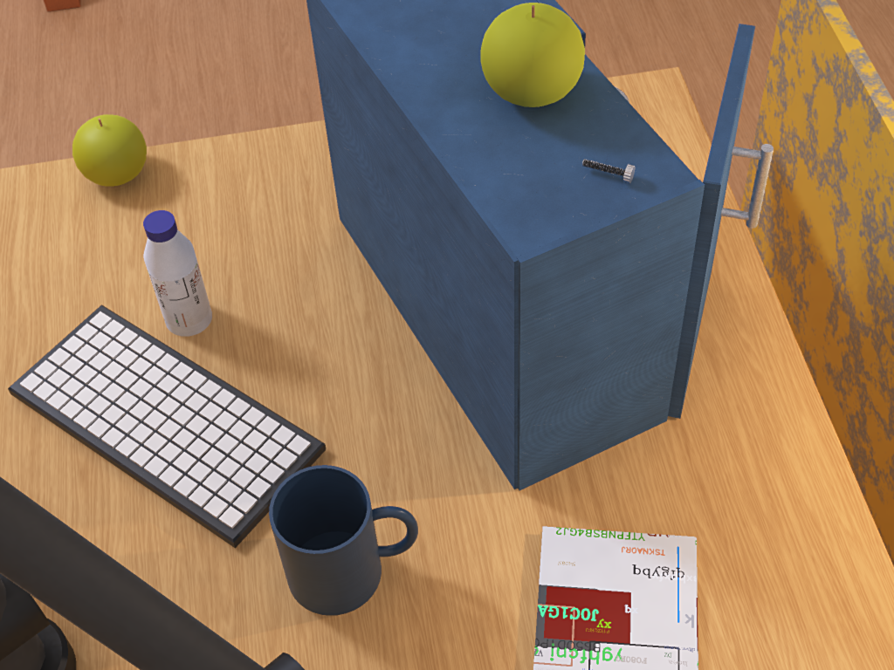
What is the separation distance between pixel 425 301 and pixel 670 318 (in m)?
0.243

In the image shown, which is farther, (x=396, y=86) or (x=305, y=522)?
(x=305, y=522)

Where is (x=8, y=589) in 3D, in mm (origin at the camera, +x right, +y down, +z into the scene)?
(-341, 198, 1033)

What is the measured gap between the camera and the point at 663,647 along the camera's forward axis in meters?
1.122

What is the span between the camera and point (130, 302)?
4.568ft

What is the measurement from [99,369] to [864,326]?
2.678ft

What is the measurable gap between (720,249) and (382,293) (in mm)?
360

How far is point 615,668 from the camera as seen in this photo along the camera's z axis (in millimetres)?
1112

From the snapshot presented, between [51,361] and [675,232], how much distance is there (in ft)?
2.131

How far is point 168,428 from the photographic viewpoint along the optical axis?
4.169 feet

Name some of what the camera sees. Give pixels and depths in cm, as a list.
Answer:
- keyboard [168, 423]: 127.5 cm
- mug [327, 523]: 119.6 cm

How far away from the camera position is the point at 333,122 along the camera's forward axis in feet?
4.298

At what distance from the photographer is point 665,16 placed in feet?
8.530

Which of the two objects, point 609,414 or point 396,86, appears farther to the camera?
point 609,414

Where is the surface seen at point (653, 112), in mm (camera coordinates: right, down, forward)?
(239, -258, 1537)

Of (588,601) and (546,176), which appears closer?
(546,176)

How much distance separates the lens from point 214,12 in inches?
104.85

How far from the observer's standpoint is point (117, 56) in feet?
8.506
